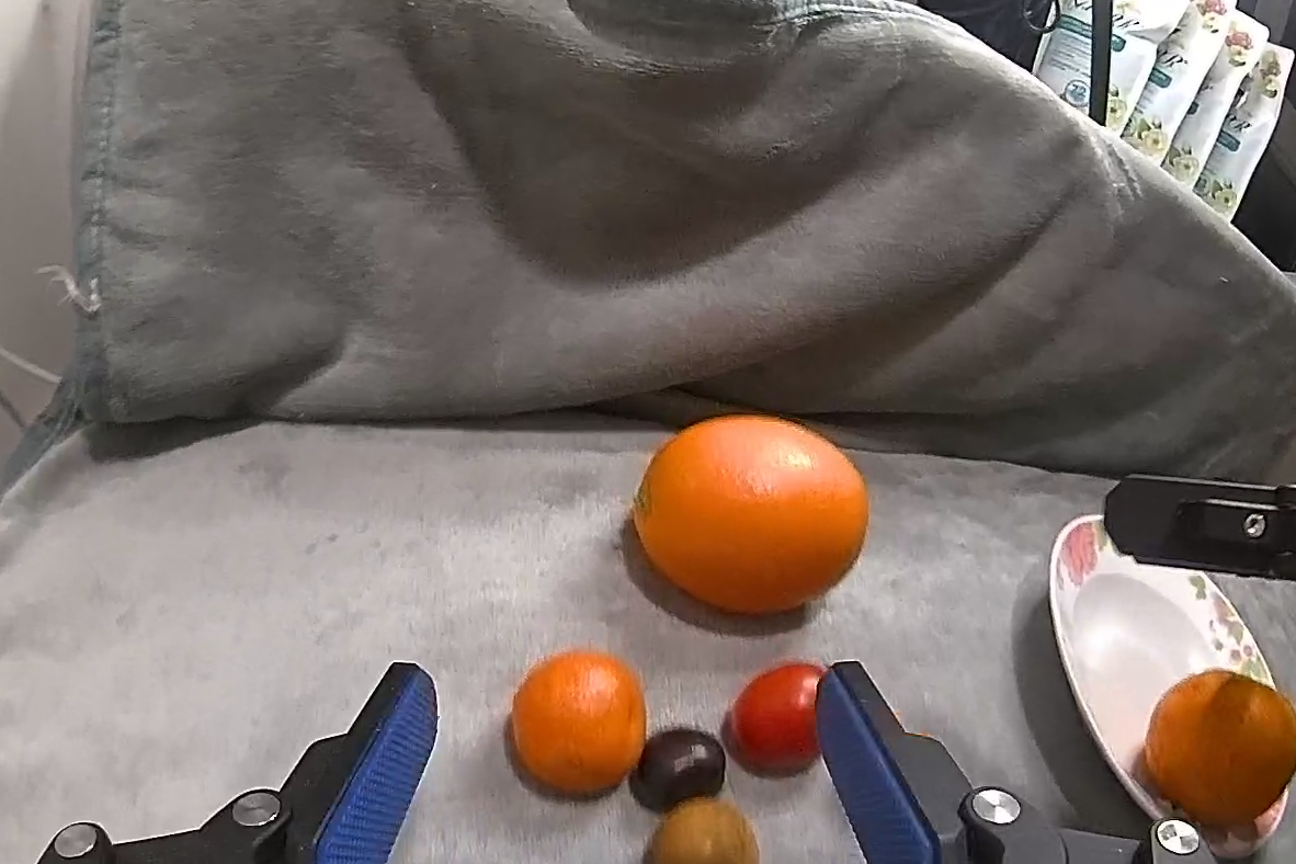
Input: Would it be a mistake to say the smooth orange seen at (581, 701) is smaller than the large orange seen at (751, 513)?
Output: No
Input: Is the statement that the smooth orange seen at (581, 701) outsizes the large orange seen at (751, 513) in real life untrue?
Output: Yes
